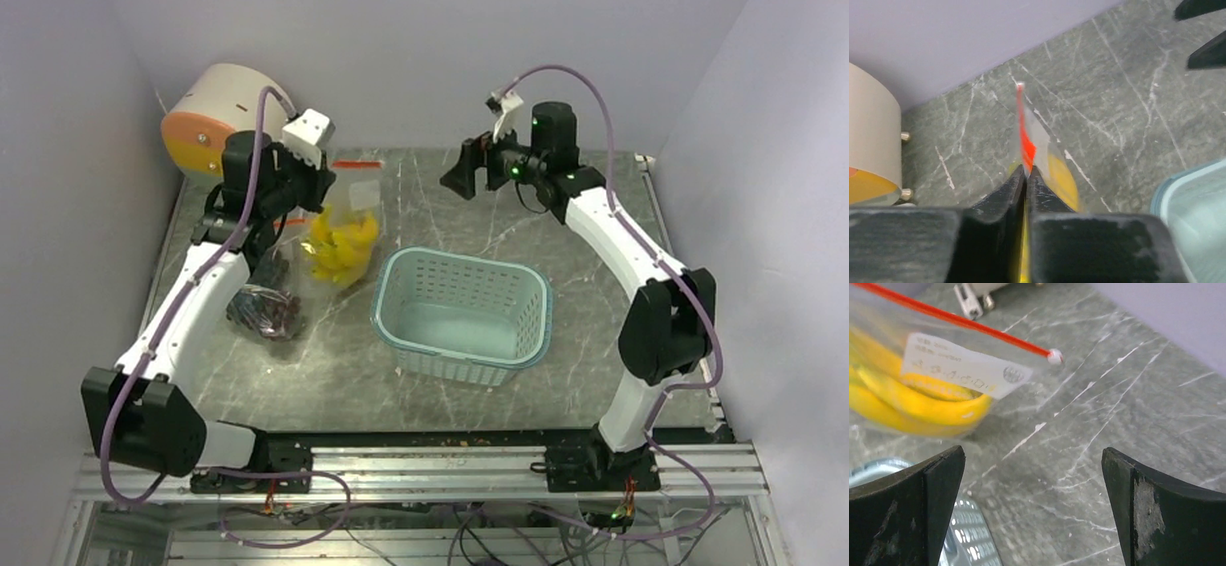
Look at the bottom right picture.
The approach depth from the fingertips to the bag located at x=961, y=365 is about 12.6 cm.
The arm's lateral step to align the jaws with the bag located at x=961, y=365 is 8.5 cm left.
